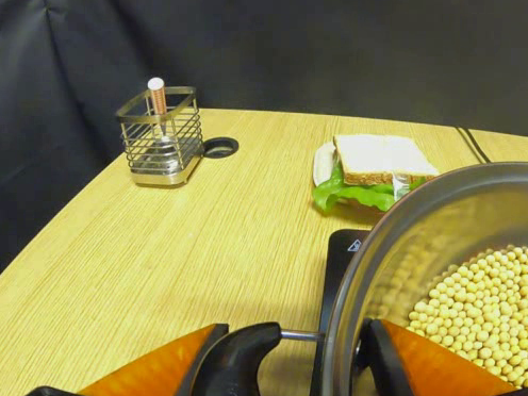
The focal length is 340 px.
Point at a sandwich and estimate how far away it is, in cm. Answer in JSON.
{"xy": [372, 168], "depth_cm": 32.0}
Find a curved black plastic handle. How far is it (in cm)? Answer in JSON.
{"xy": [226, 395], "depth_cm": 8.3}
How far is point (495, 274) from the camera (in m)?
0.189
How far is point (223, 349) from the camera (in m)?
0.110
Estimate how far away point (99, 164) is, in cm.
61.2
